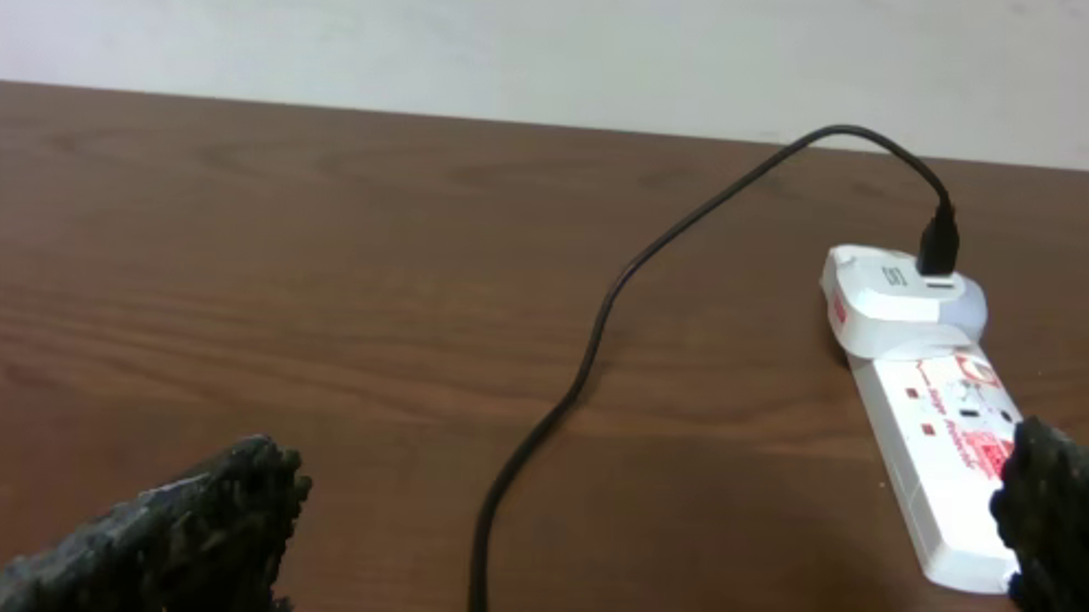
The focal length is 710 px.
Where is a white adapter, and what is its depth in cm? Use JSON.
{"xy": [907, 319], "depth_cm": 32.4}
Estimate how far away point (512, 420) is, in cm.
32.3
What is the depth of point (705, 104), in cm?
60.3
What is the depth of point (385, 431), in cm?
31.2
